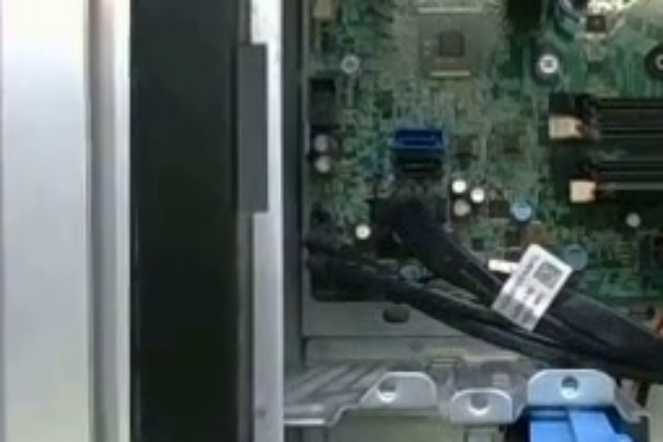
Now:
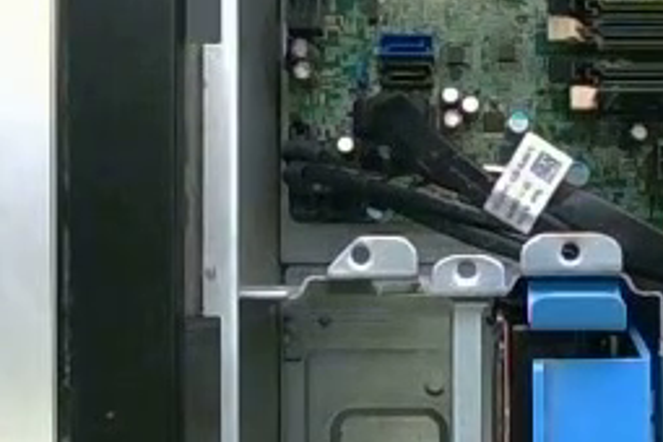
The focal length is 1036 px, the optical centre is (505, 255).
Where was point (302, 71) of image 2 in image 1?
[323, 165]
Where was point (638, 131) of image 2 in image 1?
[632, 219]
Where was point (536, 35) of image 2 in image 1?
[539, 127]
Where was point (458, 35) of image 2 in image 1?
[466, 128]
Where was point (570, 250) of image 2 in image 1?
[570, 383]
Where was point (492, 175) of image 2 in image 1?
[499, 276]
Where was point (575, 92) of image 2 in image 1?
[575, 186]
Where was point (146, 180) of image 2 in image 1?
[206, 335]
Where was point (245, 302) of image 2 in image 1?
[288, 429]
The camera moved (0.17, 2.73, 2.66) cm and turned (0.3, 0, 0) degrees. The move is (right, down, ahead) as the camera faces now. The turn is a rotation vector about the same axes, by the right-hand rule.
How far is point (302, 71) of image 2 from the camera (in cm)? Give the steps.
Match in image 1: (323, 165)
Lens distortion: small
Corrected for the turn = (323, 165) rotated by (-0.3, 0, 0) degrees = (323, 170)
Shift in y = 170 − 71 = 99 px
Pixels from centre = 170 − 255 = -85 px
Depth = (focal length × move down − pixels from centre × move ahead) / shift = (1036 × 2.73 − (-85) × 2.66) / 99 = (2828.28 − (-226.1)) / 99 = 3054.38 / 99 = 30.9 cm
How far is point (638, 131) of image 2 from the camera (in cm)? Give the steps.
Match in image 1: (632, 219)
Lens distortion: small
Corrected for the turn = (632, 219) rotated by (-0.3, 0, 0) degrees = (632, 224)
Shift in y = 224 − 131 = 93 px
Pixels from centre = 224 − 255 = -31 px
Depth = (focal length × move down − pixels from centre × move ahead) / shift = (1036 × 2.73 − (-31) × 2.66) / 93 = (2828.28 − (-82.46)) / 93 = 2910.74 / 93 = 31.3 cm
